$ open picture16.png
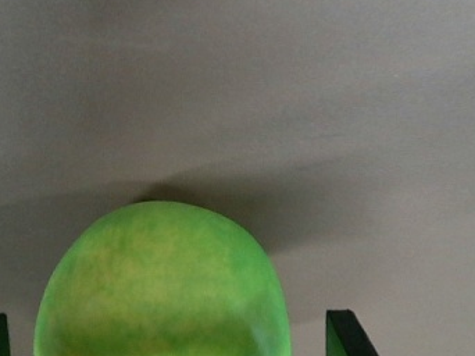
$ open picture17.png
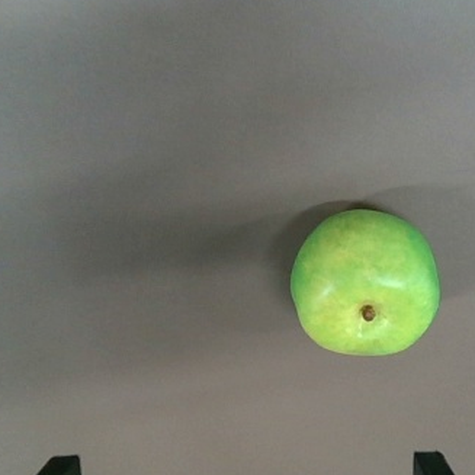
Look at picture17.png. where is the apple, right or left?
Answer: right
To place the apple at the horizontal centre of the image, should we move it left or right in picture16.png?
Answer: right
